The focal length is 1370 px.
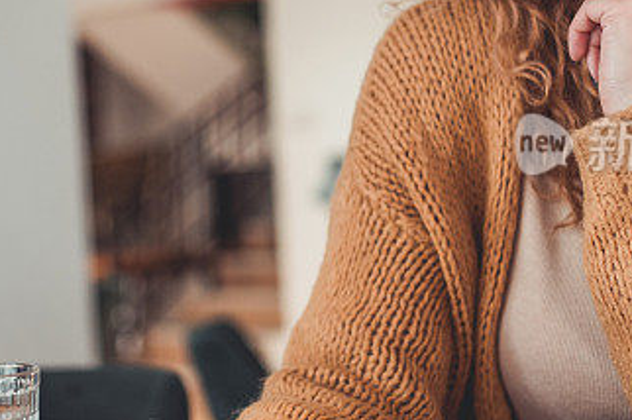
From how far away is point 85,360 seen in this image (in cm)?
384

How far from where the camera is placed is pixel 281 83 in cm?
816

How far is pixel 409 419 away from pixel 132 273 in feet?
28.9

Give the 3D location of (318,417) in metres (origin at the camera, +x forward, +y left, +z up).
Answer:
(1.08, 0.00, -0.16)

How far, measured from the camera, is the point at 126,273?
983 cm

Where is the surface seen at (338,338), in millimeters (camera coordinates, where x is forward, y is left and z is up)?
(1156, -18, -106)

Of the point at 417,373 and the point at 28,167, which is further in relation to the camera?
the point at 28,167

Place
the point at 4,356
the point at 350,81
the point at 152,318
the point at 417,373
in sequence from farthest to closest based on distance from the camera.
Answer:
the point at 152,318
the point at 350,81
the point at 4,356
the point at 417,373

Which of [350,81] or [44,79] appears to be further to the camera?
[350,81]

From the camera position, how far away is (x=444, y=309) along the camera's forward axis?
1.23 metres

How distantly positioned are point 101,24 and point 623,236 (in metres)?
9.46

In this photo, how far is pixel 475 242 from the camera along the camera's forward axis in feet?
4.22

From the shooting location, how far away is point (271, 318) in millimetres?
8705

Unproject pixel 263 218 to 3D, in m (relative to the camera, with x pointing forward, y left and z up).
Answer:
(11.34, 0.43, -0.07)

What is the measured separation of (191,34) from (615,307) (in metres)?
9.84

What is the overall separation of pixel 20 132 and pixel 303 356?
2.78 m

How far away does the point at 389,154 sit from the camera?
48.3 inches

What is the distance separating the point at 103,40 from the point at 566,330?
383 inches

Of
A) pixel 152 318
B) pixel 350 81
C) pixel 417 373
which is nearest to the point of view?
pixel 417 373

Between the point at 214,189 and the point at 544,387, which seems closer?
the point at 544,387

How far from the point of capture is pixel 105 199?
11.9 m

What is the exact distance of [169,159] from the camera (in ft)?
38.8

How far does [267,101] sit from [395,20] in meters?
9.91
